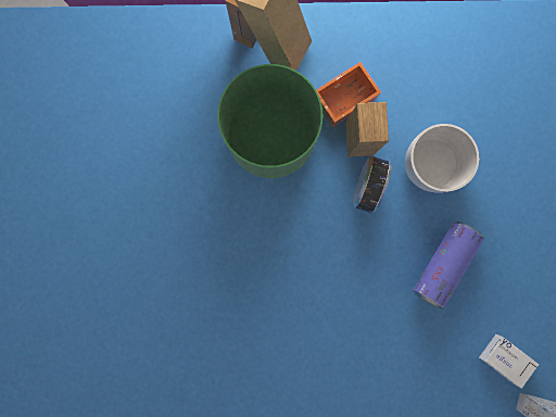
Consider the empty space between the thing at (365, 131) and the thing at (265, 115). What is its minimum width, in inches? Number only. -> 2.0
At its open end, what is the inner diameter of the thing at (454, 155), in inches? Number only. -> 3.8
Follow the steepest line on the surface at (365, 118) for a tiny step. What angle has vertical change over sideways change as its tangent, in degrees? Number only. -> 0
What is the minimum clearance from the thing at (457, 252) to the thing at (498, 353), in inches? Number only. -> 4.0
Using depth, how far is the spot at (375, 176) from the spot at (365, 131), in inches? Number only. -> 2.8
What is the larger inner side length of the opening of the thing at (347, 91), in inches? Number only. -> 3.1
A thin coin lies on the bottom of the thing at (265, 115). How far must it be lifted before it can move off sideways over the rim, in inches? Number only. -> 4.9
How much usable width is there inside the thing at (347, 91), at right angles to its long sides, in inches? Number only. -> 2.0
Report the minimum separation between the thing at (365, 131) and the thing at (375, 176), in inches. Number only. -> 0.3
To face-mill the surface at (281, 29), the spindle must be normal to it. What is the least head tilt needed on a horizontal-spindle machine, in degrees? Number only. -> 16
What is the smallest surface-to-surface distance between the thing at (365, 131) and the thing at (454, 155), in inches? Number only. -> 1.7
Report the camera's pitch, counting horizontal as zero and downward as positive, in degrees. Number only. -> 86
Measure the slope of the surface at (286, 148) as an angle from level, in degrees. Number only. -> 0
